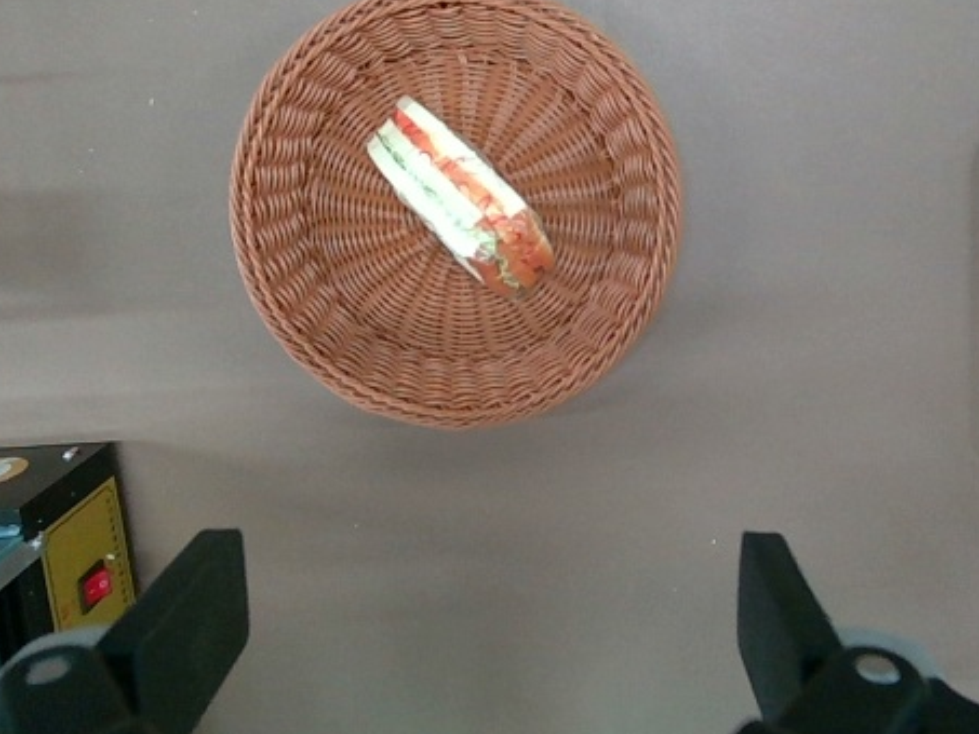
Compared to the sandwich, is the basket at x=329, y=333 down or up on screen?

Down

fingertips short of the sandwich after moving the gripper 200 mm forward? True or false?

True

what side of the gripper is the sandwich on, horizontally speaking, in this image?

Left

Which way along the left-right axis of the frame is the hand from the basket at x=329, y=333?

Right

